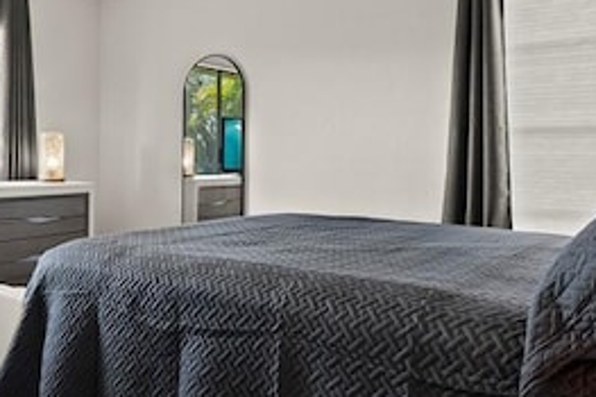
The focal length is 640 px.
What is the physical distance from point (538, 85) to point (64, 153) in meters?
3.26

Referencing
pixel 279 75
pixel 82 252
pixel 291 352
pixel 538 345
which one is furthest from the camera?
pixel 279 75

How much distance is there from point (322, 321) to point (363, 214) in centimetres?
233

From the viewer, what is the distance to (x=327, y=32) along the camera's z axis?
3907mm

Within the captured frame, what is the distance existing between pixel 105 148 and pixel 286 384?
387cm

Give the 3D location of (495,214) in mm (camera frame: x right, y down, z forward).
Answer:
(939, 68, 3246)

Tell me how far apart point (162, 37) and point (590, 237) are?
156 inches

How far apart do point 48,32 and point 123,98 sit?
2.45 feet

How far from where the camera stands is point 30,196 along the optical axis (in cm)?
381

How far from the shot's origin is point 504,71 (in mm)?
3295

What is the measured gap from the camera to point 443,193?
3546mm

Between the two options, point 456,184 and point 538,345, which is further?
point 456,184

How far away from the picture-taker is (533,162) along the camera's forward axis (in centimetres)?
336

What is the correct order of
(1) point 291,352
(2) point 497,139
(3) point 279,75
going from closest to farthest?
(1) point 291,352 < (2) point 497,139 < (3) point 279,75

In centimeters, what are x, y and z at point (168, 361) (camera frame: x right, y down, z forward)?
(-37, 46, 179)

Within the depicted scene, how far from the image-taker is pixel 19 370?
2.09 m

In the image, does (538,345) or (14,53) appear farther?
(14,53)

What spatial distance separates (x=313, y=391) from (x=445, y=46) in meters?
2.46

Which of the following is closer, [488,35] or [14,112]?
[488,35]

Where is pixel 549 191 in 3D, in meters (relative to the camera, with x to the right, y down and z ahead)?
(1.23, -0.04, 3.34)

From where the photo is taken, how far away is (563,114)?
329 centimetres

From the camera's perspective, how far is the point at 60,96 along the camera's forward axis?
4702mm

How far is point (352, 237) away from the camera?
8.30ft
